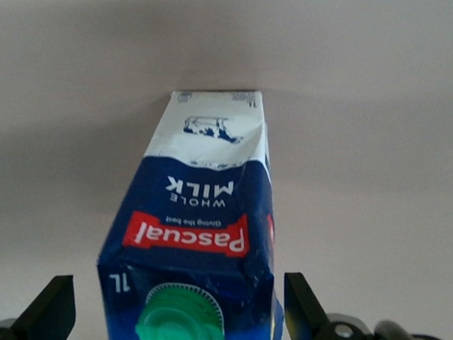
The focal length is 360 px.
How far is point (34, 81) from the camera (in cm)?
29.8
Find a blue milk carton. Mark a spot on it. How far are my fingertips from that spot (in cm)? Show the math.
Where the fingertips would meet: at (179, 279), depth ~ 16.4 cm
Blue milk carton: at (187, 281), depth ~ 13.3 cm
Ahead = object depth - fingertip depth = 13.3 - 16.4 = -3.1 cm
Right of the fingertips ~ 0.5 cm
Down from the fingertips ~ -1.1 cm
Distance = sqrt(ahead**2 + right**2 + down**2) = sqrt((-3.1)**2 + 0.5**2 + (-1.1)**2) = 3.3 cm
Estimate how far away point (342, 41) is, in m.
0.28
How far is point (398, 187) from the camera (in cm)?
33.2
